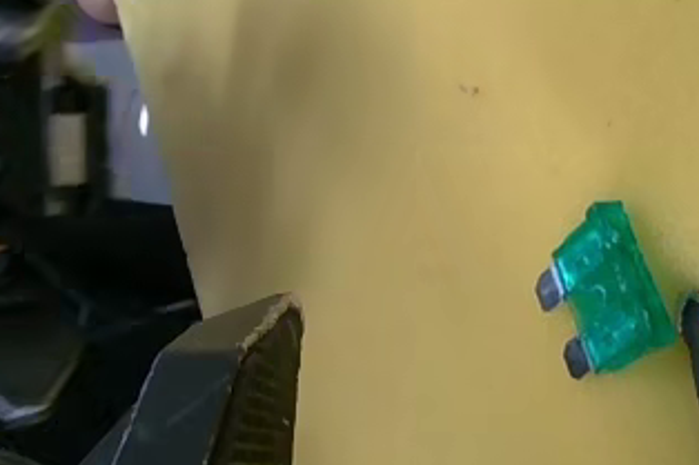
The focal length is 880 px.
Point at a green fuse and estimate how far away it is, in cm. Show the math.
Pixel: (597, 274)
Edge pixels: (572, 232), (628, 363)
Span in the image = √((628 − 572)² + (363 − 232)²) = 142 px
Physical span ≈ 1.8 cm
Distance from the camera = focal length × physical span / span in the image = 880 × 1.8 / 142 = 11.2 cm
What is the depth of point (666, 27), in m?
0.102
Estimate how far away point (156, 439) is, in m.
0.068
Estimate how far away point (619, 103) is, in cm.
10.9
